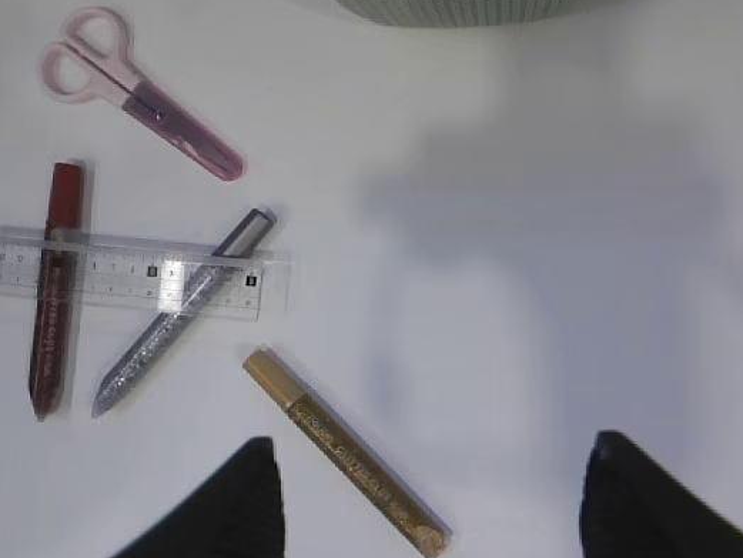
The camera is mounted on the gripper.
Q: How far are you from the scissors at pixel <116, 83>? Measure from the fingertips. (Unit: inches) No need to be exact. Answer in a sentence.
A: The gap between the jaw tips and the scissors at pixel <116, 83> is about 13in.
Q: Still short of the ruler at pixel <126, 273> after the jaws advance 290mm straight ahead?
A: no
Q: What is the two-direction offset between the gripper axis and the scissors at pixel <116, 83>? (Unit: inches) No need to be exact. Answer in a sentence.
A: In the tool frame, pointing the fingers straight at the scissors at pixel <116, 83> calls for a shift of 6in to the left and 1in up.
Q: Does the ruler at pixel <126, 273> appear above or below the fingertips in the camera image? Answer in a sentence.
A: In the camera image, the ruler at pixel <126, 273> is above the fingertips.
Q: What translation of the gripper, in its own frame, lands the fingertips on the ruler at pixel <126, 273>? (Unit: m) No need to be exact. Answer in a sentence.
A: Using the gripper's own axes, the move from the fingertips to the ruler at pixel <126, 273> is 0.14m to the left, 0.05m down and 0.23m forward.
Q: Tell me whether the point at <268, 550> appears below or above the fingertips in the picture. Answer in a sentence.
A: The point at <268, 550> appears below the fingertips in the picture.
